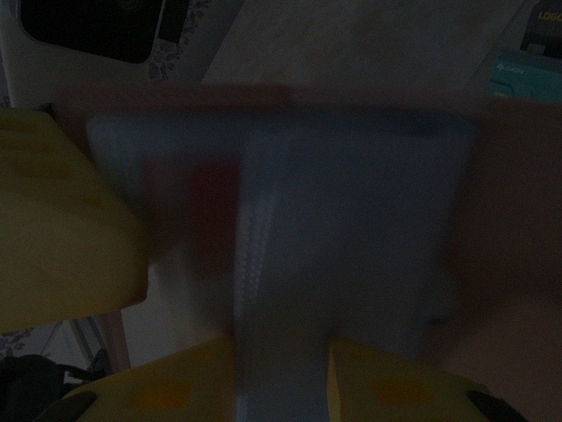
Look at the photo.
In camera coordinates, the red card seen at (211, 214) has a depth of 7.8 cm.
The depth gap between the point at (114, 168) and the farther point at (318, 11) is 43.4 cm.
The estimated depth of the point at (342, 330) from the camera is 9.0 cm.
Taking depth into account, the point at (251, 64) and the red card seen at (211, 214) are 55.1 cm apart.
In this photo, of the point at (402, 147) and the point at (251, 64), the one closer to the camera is the point at (402, 147).
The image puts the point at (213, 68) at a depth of 66.9 cm.
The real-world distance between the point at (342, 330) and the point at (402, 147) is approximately 4.7 cm.
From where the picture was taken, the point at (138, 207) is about 7.7 cm away.
